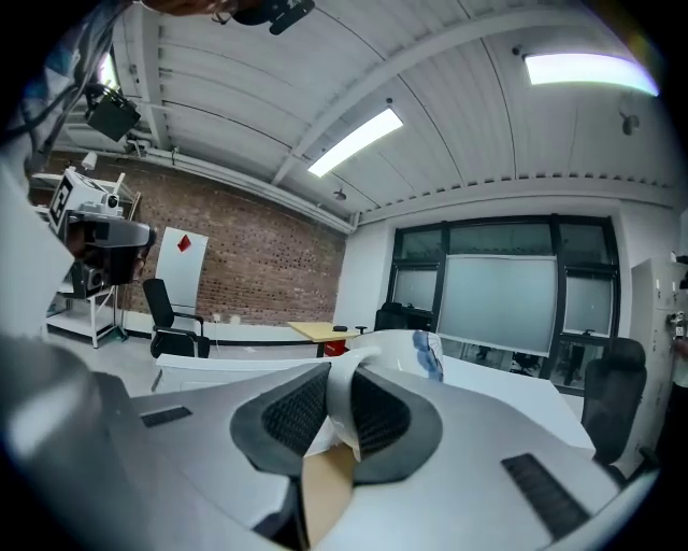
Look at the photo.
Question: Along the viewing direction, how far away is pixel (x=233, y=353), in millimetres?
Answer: Around 2118 millimetres

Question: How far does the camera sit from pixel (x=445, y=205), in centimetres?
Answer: Around 209.9 centimetres

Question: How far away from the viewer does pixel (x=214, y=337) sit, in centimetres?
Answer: Around 218.1 centimetres

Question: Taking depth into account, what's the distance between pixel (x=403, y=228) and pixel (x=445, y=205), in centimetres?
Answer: Around 102.5 centimetres

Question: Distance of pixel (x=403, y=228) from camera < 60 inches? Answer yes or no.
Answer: No

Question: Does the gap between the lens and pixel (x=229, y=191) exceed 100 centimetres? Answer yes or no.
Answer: Yes

